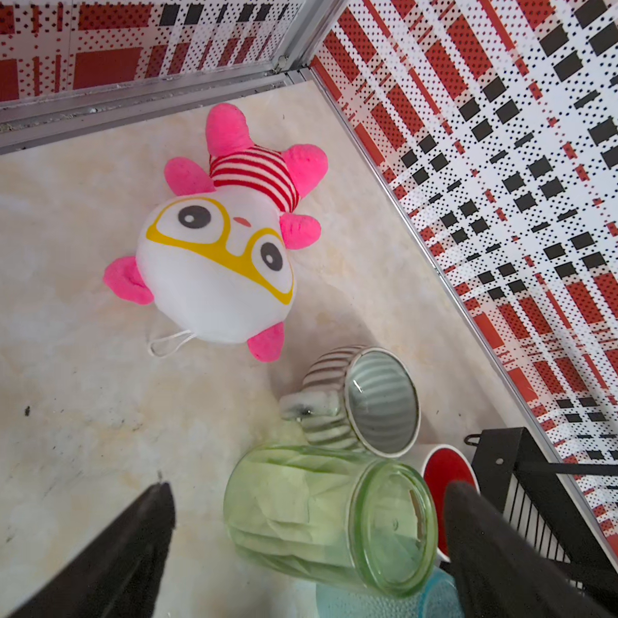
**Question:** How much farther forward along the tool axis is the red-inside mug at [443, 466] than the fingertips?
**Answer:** Approximately 0.162m.

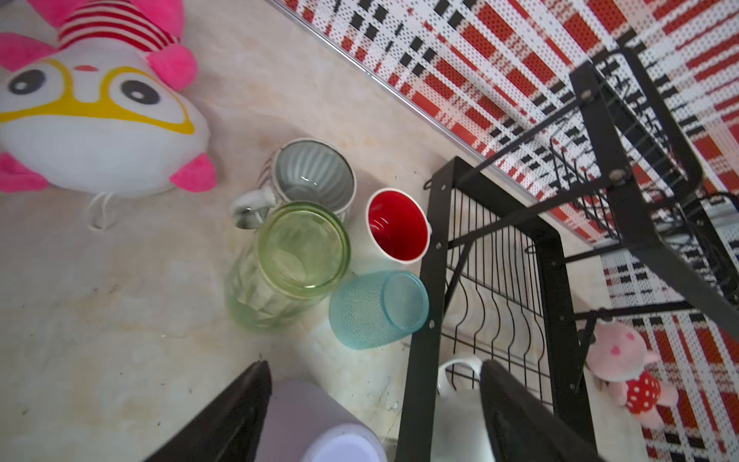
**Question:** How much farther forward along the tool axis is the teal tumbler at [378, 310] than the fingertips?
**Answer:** Approximately 0.110m.

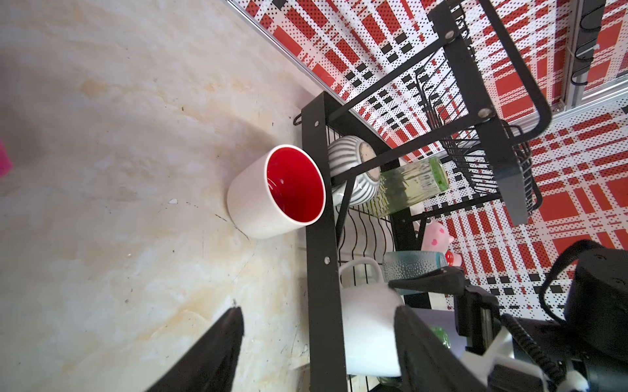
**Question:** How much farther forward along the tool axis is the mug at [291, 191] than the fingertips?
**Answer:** Approximately 0.196m.

